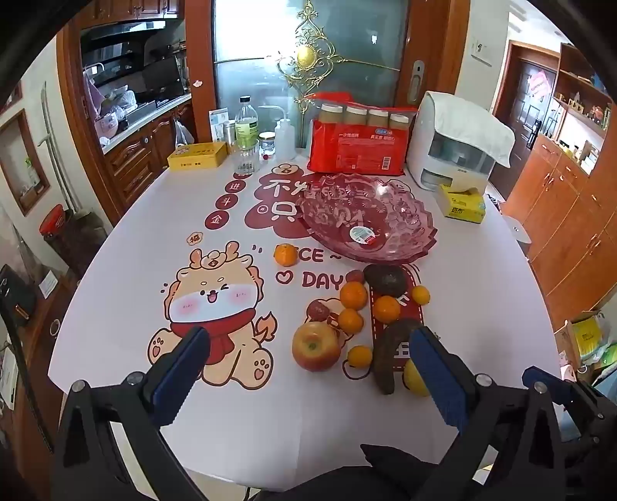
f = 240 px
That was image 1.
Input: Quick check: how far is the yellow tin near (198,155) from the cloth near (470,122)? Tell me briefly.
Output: approx 30.9 in
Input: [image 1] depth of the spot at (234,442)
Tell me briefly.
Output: 9.3 in.
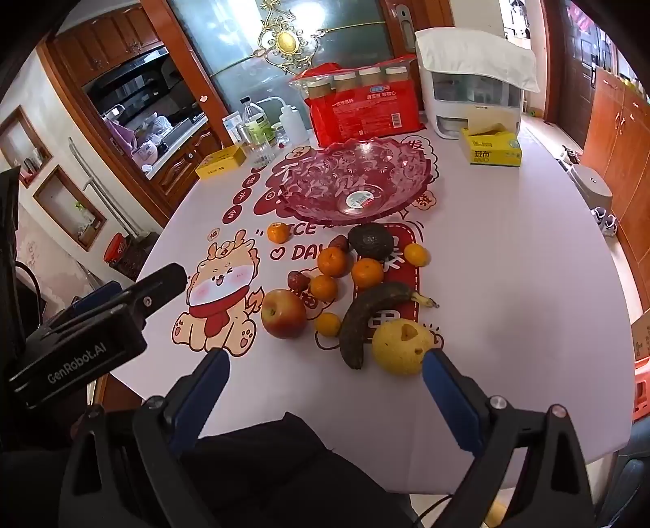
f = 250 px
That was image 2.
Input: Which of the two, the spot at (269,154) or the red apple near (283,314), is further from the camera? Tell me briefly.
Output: Farther: the spot at (269,154)
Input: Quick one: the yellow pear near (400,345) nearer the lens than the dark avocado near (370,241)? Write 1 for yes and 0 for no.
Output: 1
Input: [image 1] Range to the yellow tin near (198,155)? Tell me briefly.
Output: About 24.3 in from the camera.
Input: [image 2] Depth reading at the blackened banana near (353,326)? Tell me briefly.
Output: Maybe 12.0 in.
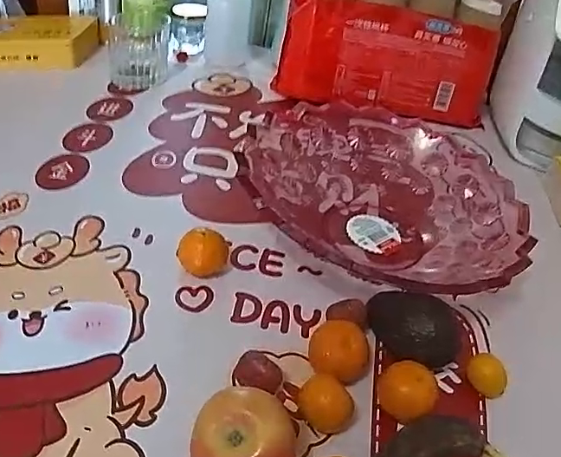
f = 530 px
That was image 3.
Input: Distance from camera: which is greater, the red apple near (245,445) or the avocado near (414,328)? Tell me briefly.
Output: The avocado is further away.
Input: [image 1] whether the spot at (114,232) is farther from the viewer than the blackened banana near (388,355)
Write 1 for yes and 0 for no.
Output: 1
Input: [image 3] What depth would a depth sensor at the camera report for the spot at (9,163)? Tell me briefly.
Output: Around 20.5 in.
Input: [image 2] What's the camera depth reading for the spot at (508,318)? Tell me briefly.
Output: 10.6 in.
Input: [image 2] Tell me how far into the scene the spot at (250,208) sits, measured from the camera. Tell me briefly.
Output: That's 21.9 in.
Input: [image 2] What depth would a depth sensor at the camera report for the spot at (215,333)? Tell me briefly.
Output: I'd say 15.6 in.
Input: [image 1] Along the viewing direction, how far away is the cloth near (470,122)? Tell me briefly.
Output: 16.9 in.
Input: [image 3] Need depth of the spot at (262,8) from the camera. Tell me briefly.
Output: Roughly 32.0 in from the viewpoint.
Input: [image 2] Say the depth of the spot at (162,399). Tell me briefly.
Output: Approximately 2.7 in.
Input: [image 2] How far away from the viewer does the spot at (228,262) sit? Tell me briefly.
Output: The camera is 18.8 in from the spot at (228,262).
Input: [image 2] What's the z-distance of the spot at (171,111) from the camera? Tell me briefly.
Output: Close to 65.0 in.
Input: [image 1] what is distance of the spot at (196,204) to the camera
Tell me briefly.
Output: The camera is 21.0 in from the spot at (196,204).
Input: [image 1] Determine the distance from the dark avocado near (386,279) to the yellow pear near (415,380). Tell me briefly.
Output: approx 6.4 in
